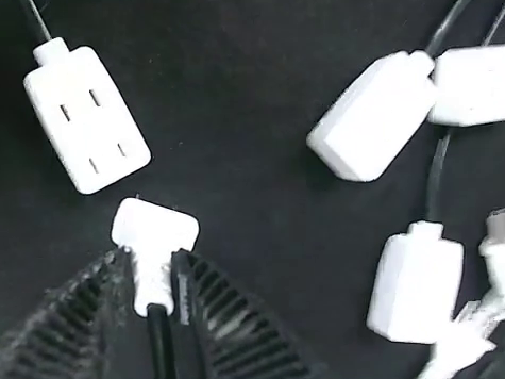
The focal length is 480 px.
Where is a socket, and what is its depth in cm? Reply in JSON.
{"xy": [86, 120], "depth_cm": 17.2}
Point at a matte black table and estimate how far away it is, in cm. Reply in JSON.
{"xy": [271, 15], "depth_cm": 20.0}
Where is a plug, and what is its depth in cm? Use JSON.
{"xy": [153, 234], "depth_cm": 14.0}
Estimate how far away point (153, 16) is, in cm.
19.0
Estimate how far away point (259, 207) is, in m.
0.21
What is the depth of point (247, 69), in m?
0.20
